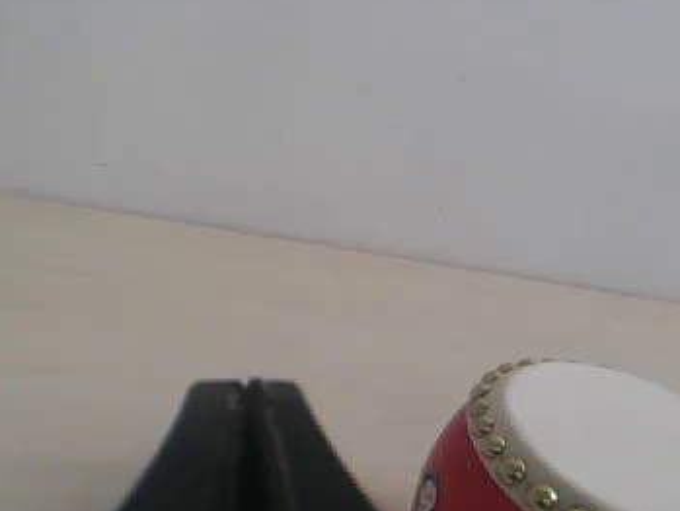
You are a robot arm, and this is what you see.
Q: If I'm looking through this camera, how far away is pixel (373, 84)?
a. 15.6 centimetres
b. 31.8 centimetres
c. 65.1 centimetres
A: c
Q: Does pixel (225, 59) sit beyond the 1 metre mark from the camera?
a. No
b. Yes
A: a
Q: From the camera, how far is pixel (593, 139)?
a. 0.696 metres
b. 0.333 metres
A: a
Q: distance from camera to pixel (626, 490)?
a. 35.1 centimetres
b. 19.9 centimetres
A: a
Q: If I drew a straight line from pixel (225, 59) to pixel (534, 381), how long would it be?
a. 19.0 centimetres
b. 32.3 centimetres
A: b
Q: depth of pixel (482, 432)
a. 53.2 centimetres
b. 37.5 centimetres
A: b
